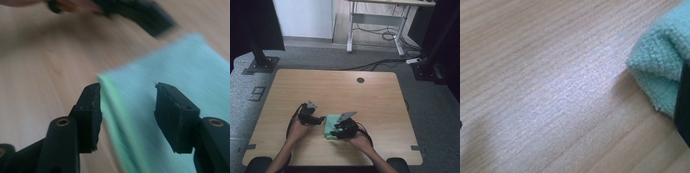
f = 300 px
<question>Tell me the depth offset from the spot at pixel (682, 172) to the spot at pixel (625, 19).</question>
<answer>Close to 3 centimetres.</answer>
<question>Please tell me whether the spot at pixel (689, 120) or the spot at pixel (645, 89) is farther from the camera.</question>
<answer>The spot at pixel (645, 89) is more distant.</answer>
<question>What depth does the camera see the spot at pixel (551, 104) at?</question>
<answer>Roughly 13 centimetres.</answer>
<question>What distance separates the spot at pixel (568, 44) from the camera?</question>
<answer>Looks like 14 centimetres.</answer>
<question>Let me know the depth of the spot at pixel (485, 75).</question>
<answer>13 centimetres, roughly.</answer>
